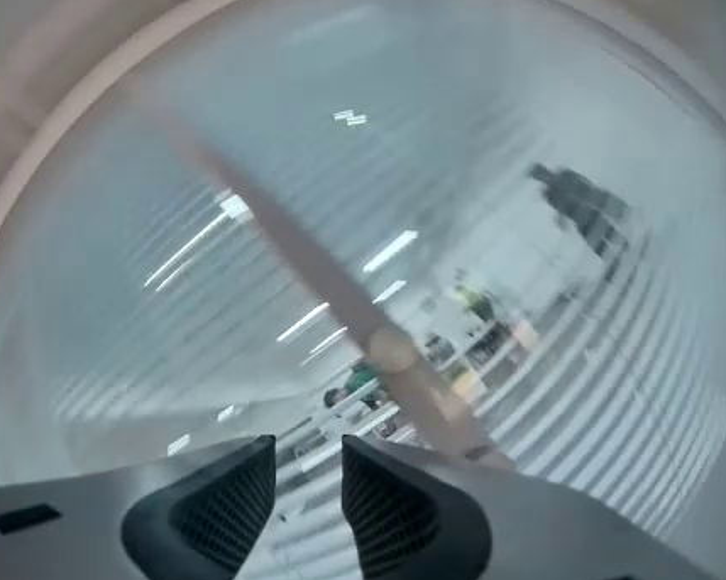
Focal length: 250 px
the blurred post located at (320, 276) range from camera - 8 in.
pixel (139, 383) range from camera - 8 in.
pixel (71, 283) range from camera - 10 in.
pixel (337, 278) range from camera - 8 in.
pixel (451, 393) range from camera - 6 in.
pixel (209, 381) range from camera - 7 in.
